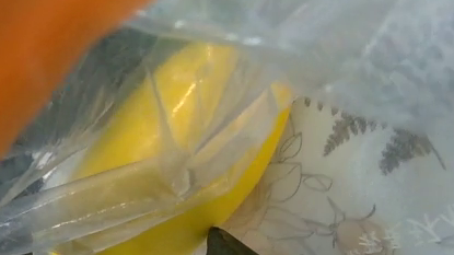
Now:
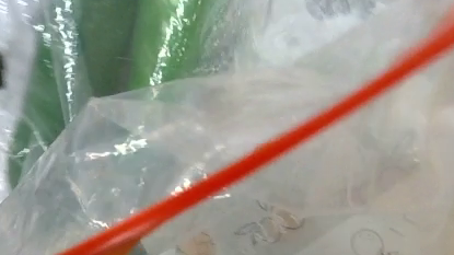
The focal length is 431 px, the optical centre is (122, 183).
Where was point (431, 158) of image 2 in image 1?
out of view
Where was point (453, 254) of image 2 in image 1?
out of view
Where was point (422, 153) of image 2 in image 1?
out of view
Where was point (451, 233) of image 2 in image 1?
out of view
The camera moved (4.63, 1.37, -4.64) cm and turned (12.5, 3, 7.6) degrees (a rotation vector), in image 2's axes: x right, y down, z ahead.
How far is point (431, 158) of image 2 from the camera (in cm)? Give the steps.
Match in image 1: out of view, so can't triangulate
Depth by eye ≈ 13.1 cm
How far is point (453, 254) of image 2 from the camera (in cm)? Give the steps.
Match in image 1: out of view, so can't triangulate
Depth by eye ≈ 12.9 cm
